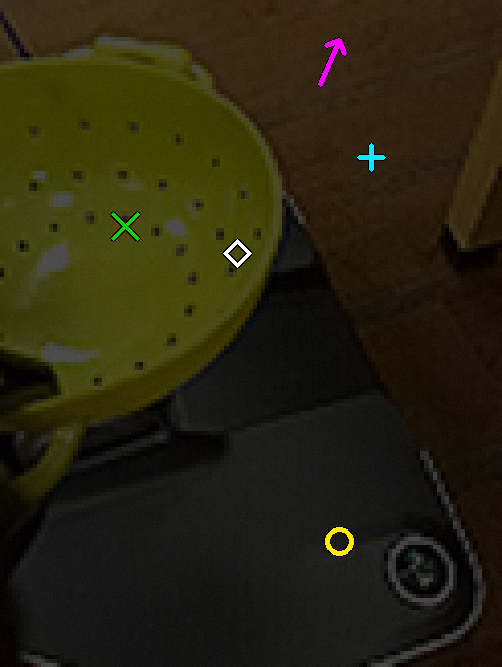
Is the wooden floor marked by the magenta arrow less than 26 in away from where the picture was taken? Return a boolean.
false

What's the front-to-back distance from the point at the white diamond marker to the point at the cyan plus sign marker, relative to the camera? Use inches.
37.6 in

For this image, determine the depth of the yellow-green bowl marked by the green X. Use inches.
6.6 in

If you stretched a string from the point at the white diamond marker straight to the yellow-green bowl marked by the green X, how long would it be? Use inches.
1.8 in

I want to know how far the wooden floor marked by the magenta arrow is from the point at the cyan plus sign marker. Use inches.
20.2 in

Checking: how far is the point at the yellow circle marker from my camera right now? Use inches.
16.1 in

